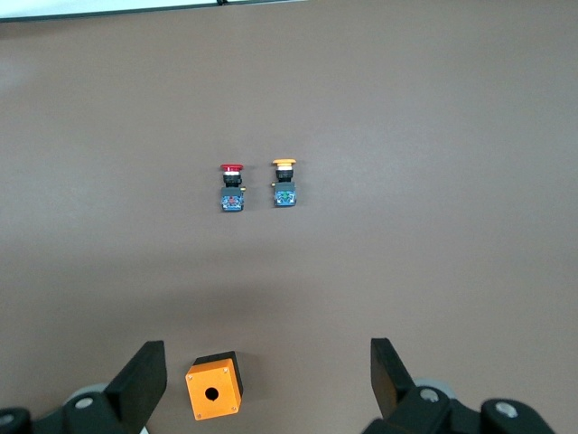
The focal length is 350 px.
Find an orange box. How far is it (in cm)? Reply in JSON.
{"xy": [213, 379], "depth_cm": 55.2}
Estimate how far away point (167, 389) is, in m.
0.617
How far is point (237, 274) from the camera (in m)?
0.608
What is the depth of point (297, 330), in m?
0.610
